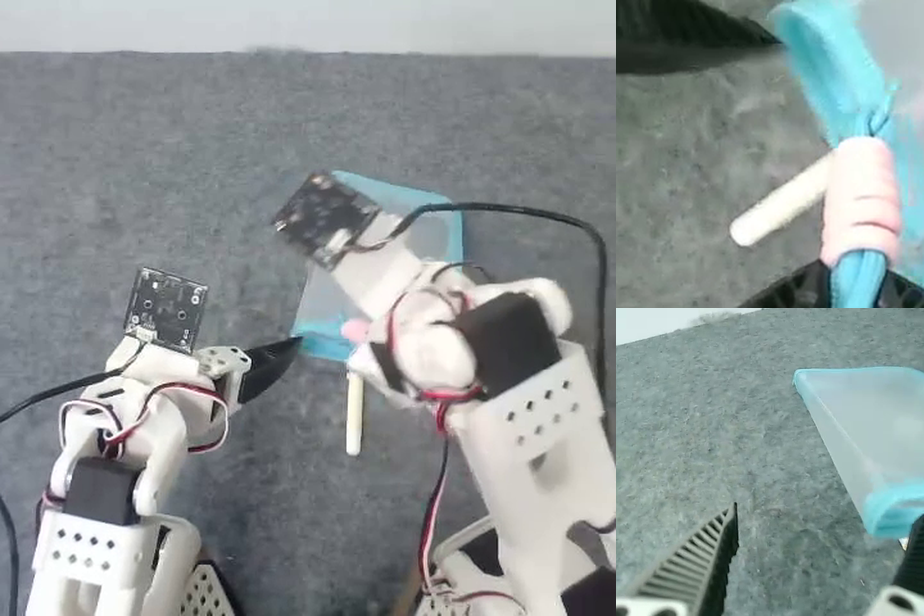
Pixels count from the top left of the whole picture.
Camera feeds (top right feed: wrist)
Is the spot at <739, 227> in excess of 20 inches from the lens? No.
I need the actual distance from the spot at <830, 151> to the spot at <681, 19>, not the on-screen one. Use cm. 13.5
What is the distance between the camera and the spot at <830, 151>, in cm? 27.7
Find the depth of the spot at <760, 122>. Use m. 0.277
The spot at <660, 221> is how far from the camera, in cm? 28.0
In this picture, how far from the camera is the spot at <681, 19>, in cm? 15.2
